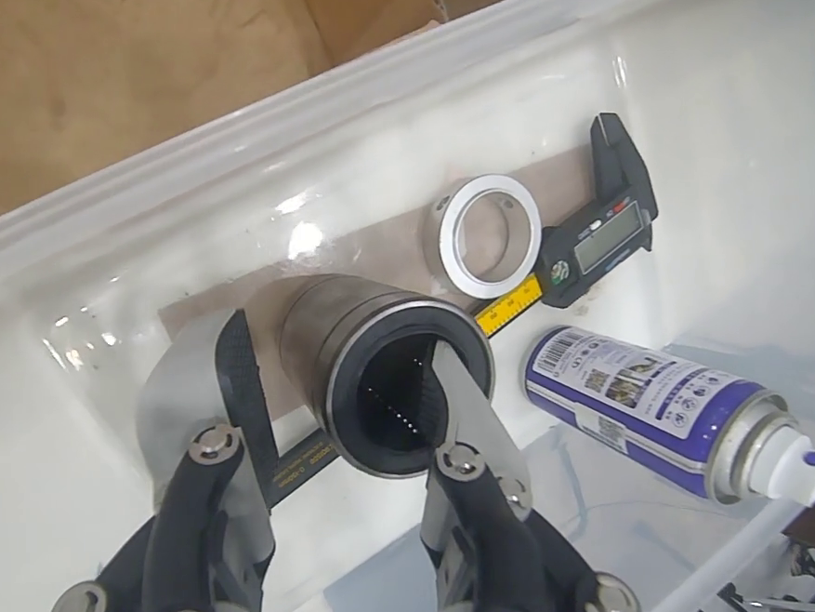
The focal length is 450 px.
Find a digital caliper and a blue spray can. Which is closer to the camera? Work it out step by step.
Digital caliper: pixel (600, 228), depth ≈ 19.7 cm
Blue spray can: pixel (639, 414), depth ≈ 16.0 cm
Comparison: 16.0 < 19.7
Closer to the camera: blue spray can
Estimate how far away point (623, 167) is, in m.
0.199
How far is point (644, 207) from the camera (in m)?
0.205
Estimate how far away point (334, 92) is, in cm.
7.3
